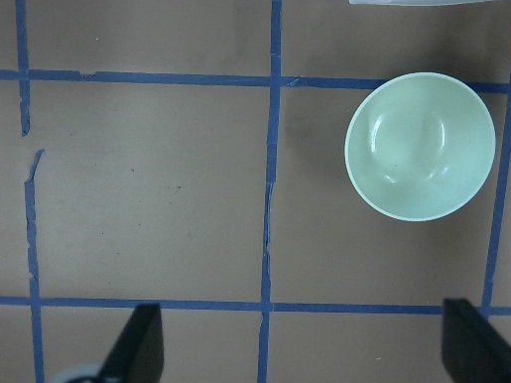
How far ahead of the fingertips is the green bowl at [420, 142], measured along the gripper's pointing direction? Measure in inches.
roughly 12.1 inches

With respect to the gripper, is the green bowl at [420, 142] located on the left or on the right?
right

